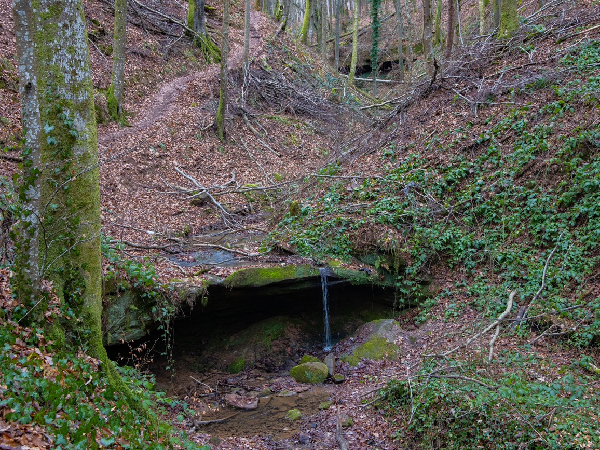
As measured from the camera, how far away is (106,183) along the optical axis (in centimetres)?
1108

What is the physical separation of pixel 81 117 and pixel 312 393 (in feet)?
20.9

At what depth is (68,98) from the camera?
4.43 meters

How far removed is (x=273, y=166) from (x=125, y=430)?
13342 millimetres

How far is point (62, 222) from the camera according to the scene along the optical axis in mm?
4483

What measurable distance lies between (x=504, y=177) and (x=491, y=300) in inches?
128

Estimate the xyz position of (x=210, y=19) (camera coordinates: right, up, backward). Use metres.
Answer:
(-5.26, 12.05, -22.62)

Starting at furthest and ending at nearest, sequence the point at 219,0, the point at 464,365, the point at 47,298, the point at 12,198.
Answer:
the point at 219,0 → the point at 464,365 → the point at 12,198 → the point at 47,298

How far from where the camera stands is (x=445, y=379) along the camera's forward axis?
6179mm

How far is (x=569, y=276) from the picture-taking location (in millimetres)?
7304

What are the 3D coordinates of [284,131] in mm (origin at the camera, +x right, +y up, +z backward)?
(-773, 4612, -18814)

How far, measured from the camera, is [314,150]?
1883 centimetres

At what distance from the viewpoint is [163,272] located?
7.67 metres

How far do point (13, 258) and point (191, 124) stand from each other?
461 inches

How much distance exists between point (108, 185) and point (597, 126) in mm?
12436

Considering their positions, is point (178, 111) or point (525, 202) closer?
point (525, 202)

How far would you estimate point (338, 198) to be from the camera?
11.0m

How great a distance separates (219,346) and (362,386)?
3.70 m

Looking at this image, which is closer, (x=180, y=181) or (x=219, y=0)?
(x=180, y=181)

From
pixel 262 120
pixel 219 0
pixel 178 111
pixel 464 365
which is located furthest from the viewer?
pixel 219 0

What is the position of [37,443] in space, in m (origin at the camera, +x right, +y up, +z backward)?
(-2.01, -1.67, -2.97)

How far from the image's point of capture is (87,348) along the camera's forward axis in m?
4.54

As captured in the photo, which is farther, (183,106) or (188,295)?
(183,106)
